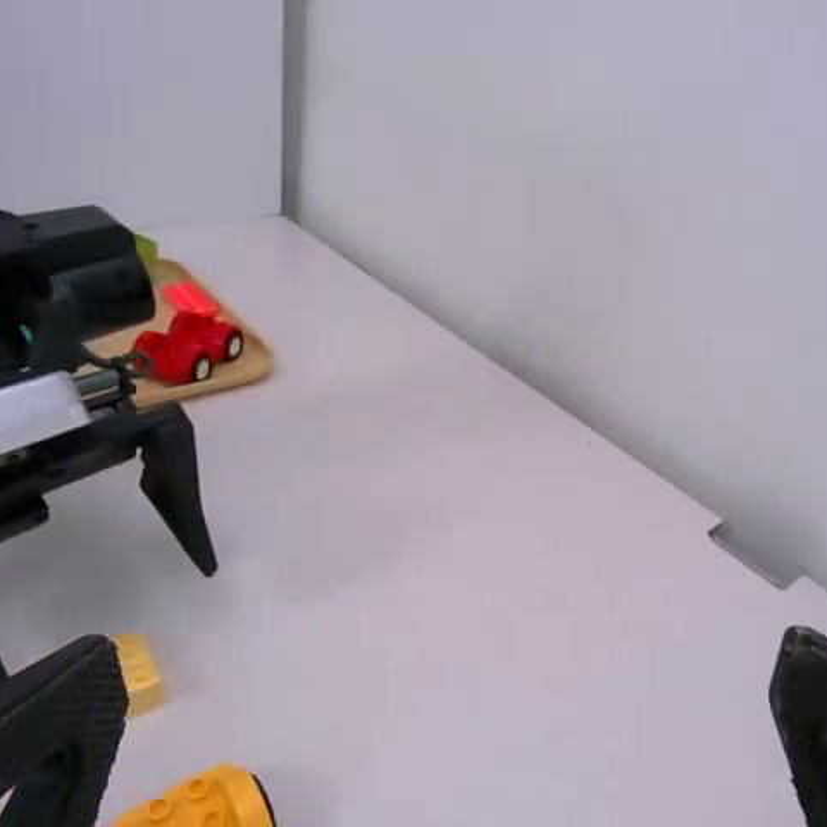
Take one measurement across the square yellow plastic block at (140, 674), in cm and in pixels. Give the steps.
Actual span ≈ 3.8 cm
Edges: (133, 635), (148, 710)
Apparent span = √((148 - 133)² + (710 - 635)²) = 76 px
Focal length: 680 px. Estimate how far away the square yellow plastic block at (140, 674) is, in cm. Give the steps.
Depth = focal length · actual span / apparent span = 680 · 3.8 / 76 = 34.0 cm
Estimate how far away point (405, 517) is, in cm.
47.3
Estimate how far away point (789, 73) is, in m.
0.432
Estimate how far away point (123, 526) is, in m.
0.428
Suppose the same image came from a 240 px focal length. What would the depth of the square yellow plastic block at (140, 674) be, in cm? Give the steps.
Depth = focal length · actual span / apparent span = 240 · 3.8 / 76 = 12.0 cm
